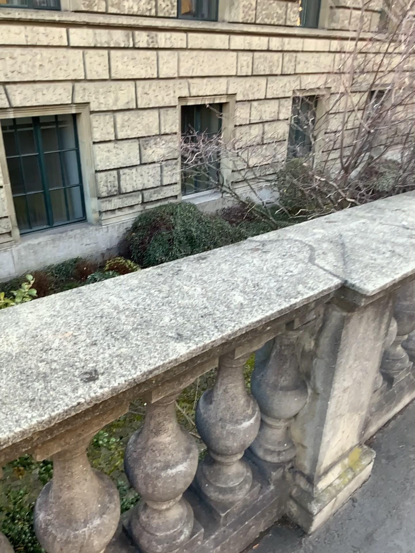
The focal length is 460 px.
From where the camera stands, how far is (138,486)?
1229mm

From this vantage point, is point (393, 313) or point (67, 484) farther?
point (393, 313)

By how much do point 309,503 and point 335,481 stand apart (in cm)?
15

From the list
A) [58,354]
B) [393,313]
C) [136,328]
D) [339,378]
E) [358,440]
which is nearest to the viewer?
[58,354]

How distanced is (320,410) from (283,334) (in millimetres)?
315

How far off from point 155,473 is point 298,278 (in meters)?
0.62

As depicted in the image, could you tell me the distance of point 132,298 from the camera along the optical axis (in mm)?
963

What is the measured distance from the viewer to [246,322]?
0.96m

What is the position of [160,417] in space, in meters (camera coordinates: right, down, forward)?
(-0.12, 0.37, 1.16)

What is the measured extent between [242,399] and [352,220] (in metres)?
0.73

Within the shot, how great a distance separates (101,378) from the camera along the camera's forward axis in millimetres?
750

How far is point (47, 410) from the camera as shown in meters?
0.68

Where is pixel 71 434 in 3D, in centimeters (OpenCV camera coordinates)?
(-26, 32, 88)

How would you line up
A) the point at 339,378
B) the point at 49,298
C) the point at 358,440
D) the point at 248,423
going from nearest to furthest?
the point at 49,298 → the point at 248,423 → the point at 339,378 → the point at 358,440

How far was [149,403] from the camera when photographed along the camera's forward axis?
3.76 feet

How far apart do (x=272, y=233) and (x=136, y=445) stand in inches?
28.6

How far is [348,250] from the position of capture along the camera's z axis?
1.32 m

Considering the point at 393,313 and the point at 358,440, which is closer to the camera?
the point at 393,313

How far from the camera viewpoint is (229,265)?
116 centimetres

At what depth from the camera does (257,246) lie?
1286mm

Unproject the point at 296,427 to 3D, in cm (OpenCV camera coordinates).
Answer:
(32, 56, 161)

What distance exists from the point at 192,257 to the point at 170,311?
0.92ft

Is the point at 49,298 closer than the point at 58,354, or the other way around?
the point at 58,354
